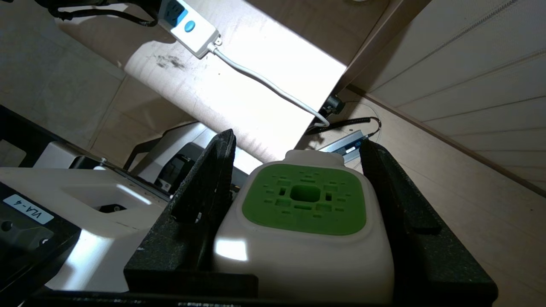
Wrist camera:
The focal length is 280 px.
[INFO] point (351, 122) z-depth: 46 inches
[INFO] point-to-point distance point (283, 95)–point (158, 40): 9 inches
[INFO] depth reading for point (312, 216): 3 inches
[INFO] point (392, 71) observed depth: 33 inches
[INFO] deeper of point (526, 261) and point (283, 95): Point (526, 261)
